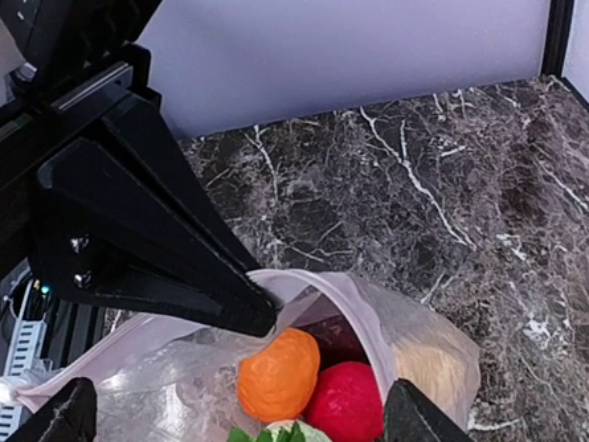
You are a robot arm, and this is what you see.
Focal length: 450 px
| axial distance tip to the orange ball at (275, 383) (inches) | 5.6 |
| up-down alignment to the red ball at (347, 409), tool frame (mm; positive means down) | +185 |
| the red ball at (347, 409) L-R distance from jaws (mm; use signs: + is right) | +76 |
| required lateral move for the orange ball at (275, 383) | right |
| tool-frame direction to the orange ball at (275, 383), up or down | down |
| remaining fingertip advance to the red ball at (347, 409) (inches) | 4.9 |
